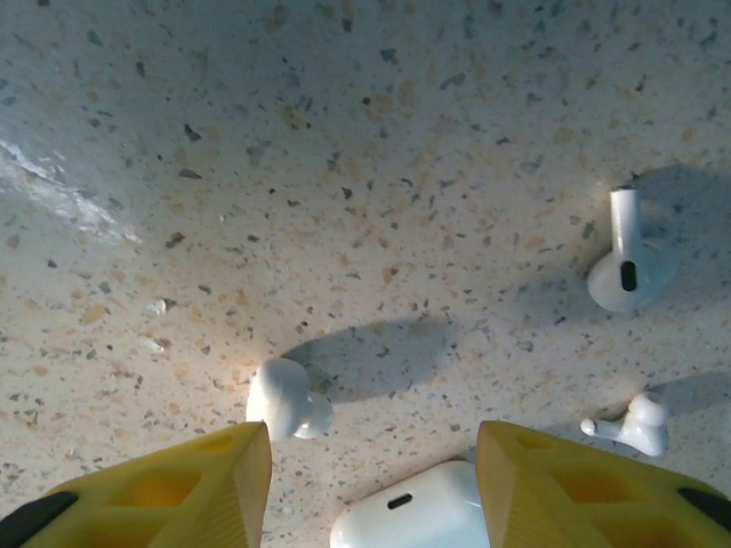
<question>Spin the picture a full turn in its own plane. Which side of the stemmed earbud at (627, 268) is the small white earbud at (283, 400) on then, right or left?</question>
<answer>Left</answer>
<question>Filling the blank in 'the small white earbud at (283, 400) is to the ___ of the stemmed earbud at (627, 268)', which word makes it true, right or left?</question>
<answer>Left</answer>
